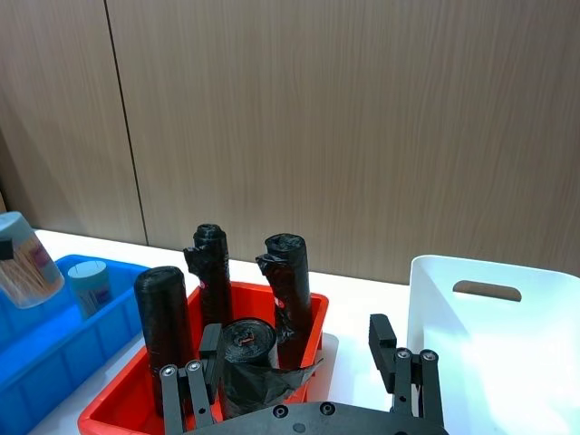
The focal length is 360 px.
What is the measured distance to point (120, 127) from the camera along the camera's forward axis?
0.67m

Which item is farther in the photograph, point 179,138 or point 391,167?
point 179,138

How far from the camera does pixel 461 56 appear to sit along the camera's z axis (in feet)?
1.54

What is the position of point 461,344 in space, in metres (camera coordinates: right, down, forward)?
(0.230, 0.168, 0.468)

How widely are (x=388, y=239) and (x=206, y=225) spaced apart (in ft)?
1.01

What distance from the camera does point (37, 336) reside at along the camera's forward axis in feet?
1.62

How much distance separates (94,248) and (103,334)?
1.209ft

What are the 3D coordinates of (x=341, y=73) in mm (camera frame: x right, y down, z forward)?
(78, -213, 524)

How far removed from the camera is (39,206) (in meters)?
0.81

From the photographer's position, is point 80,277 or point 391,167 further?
point 391,167

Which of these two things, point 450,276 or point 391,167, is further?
point 391,167

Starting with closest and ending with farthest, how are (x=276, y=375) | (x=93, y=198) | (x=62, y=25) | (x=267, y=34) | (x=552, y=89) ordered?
(x=276, y=375) → (x=552, y=89) → (x=267, y=34) → (x=62, y=25) → (x=93, y=198)

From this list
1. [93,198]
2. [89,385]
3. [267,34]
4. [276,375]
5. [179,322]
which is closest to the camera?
[276,375]

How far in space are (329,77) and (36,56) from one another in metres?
0.55

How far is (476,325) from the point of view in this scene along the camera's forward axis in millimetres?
469

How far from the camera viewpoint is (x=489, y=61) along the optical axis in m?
0.46

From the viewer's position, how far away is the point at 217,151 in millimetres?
632

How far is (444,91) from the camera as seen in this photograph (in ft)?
1.61

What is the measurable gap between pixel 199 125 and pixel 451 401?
549 millimetres

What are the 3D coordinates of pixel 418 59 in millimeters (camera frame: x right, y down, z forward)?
(179, -218, 486)

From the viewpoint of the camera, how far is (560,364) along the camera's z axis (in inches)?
16.35

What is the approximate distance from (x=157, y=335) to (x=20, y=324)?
303 mm

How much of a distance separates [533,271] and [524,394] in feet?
0.46
